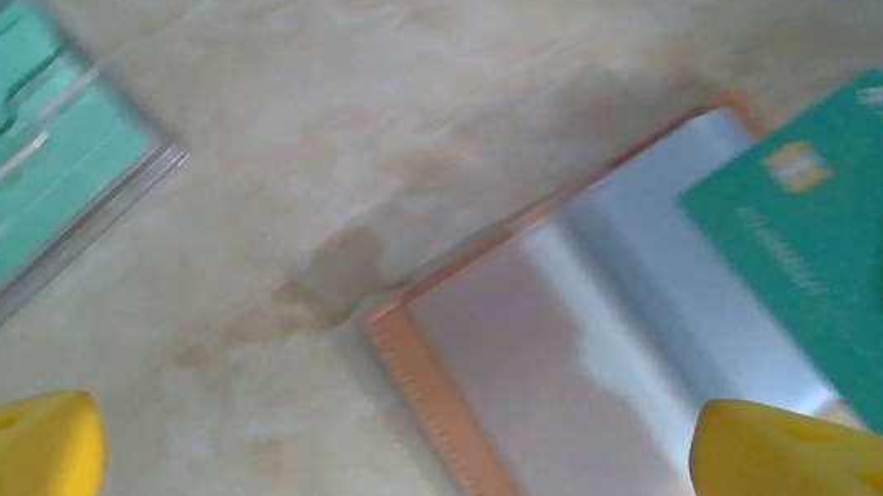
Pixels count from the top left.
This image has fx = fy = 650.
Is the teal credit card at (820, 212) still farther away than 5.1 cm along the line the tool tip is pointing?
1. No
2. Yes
2
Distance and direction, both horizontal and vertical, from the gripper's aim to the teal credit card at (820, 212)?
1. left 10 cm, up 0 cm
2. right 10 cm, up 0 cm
2
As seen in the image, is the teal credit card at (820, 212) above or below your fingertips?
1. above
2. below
1
